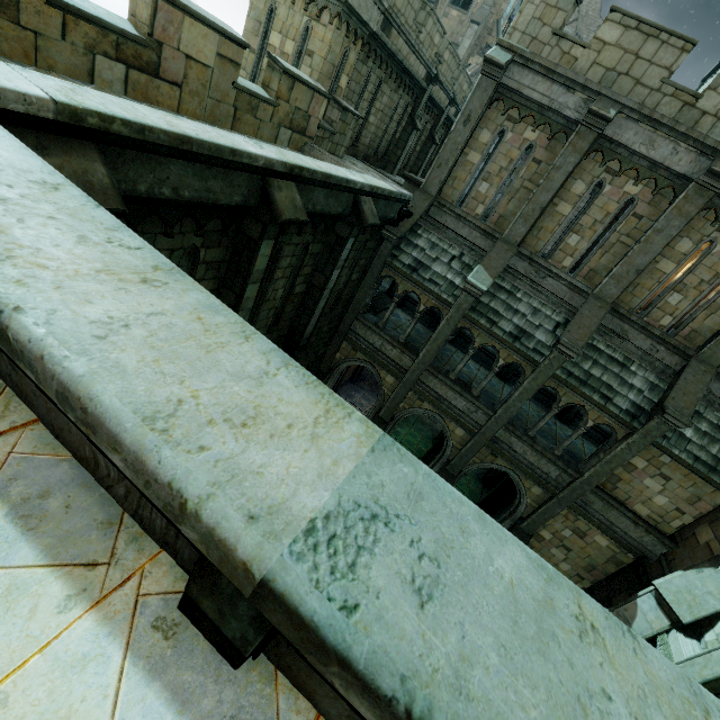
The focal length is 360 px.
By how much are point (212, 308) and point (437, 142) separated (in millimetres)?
23312

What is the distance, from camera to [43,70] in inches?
225

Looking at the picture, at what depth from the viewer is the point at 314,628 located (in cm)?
93

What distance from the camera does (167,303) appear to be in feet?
5.39

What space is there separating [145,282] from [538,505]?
14.3 m

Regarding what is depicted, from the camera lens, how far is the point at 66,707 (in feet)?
3.34

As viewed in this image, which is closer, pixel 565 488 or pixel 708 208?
pixel 708 208

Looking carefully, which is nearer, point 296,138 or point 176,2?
point 176,2

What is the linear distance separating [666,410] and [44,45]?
15.0m

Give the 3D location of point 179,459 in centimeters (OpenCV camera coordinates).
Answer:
(-55, 30, 109)

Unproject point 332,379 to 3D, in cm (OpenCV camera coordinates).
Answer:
(-118, 84, 1539)

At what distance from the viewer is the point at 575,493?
38.3ft

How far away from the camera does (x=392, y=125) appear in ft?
56.6

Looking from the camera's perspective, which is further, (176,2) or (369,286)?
(369,286)

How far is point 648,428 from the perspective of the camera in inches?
402

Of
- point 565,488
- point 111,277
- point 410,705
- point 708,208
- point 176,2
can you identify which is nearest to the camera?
point 410,705

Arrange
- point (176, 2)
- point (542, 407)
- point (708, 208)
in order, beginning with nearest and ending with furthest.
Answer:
point (176, 2), point (708, 208), point (542, 407)

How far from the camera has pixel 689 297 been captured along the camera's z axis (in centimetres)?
1010

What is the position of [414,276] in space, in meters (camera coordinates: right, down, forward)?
(1.82, -2.80, 12.01)

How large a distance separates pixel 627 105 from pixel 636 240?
3.44m

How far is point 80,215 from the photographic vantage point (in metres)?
1.88

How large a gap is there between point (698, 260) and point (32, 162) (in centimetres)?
1360

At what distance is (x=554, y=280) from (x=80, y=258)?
12.5 metres
